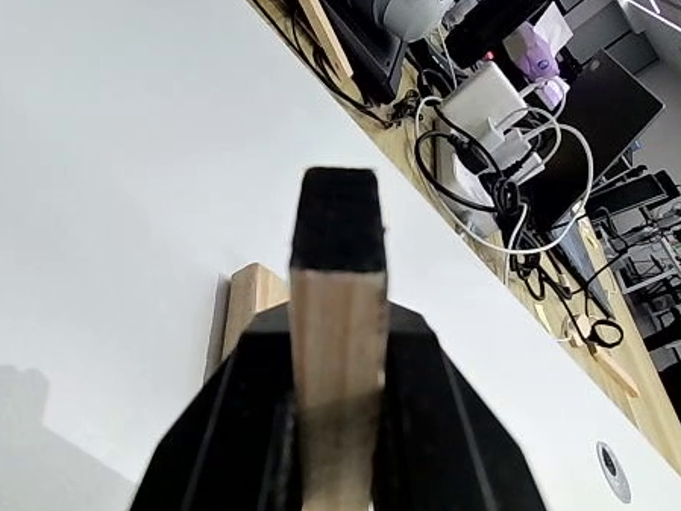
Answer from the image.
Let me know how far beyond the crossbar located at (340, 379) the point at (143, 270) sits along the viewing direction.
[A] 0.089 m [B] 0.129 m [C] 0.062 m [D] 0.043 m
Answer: [B]
